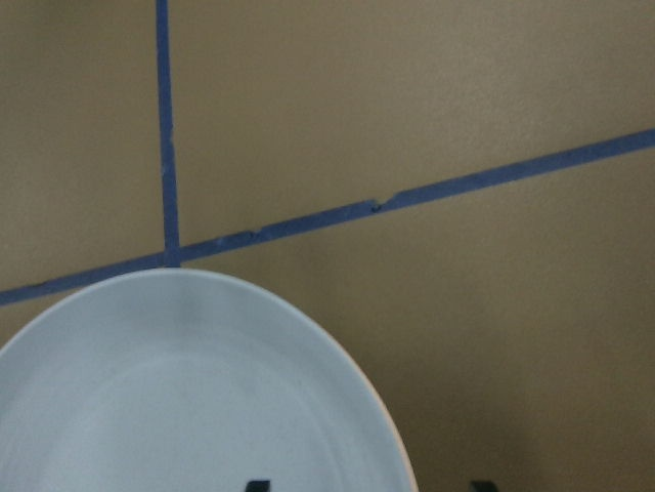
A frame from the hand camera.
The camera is 248 millimetres above the work surface.
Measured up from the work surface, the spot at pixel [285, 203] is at 0 millimetres.
